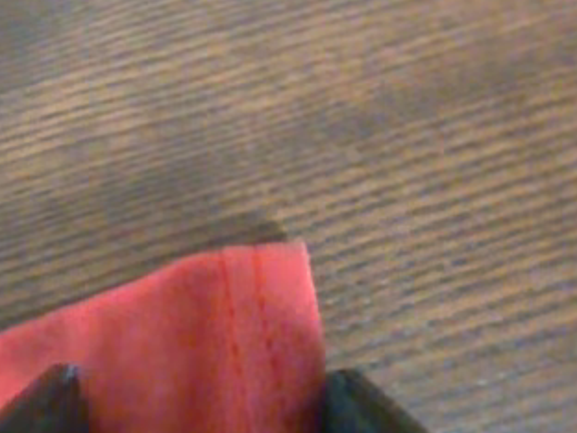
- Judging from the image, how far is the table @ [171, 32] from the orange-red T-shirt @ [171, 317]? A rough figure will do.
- about 6 cm
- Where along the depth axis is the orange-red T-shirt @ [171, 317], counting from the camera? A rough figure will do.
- about 10 cm
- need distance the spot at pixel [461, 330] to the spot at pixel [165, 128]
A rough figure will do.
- about 7 cm
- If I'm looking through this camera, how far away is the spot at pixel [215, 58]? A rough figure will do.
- about 12 cm
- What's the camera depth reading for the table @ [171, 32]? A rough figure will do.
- about 12 cm
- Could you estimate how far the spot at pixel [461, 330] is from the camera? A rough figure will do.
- about 11 cm
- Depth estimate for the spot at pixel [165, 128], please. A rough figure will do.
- about 12 cm
